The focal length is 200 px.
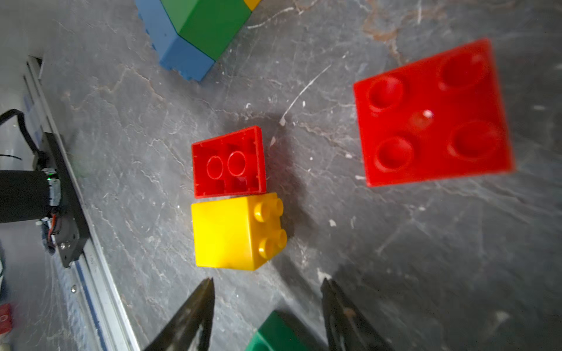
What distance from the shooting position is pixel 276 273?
0.117 m

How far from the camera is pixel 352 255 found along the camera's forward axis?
0.097m

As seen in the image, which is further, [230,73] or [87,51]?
[87,51]

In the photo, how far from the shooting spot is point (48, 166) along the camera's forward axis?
290 millimetres

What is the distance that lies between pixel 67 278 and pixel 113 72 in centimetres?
26.4

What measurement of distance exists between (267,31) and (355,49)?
0.057 m

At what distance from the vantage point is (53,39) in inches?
12.80

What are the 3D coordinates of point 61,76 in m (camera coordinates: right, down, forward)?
(-0.320, -0.142, 0.300)

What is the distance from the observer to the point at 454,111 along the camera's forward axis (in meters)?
0.049

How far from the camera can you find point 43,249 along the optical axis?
0.320 meters

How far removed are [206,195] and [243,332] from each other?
8.8 cm

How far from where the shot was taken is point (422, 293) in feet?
0.273

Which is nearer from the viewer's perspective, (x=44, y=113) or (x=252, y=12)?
(x=252, y=12)

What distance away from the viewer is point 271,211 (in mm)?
101

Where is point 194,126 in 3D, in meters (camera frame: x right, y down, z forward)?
(-0.059, -0.036, 0.153)

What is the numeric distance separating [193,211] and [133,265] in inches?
5.54

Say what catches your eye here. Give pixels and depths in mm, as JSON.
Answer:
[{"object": "yellow brick", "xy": [231, 234], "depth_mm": 95}]

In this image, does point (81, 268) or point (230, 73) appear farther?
point (81, 268)
